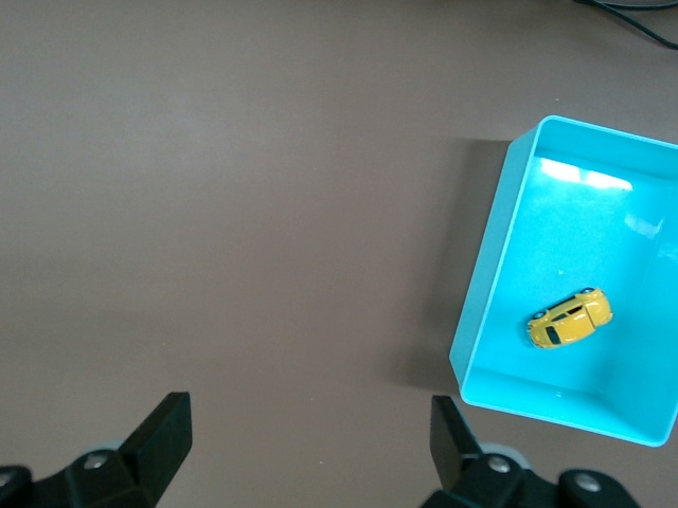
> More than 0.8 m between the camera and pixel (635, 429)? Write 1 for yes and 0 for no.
0
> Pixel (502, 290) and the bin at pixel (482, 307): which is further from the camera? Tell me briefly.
Pixel (502, 290) is further away.
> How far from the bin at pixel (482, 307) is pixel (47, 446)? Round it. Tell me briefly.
It's about 0.63 m.
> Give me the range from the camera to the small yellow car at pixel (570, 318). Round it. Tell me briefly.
It's about 0.51 m away.
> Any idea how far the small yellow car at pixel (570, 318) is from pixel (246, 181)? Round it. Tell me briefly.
Best guess: 0.45 m.
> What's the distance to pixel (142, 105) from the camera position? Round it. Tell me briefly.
Roughly 0.52 m.
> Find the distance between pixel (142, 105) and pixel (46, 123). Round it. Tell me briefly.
About 0.13 m, straight-line.
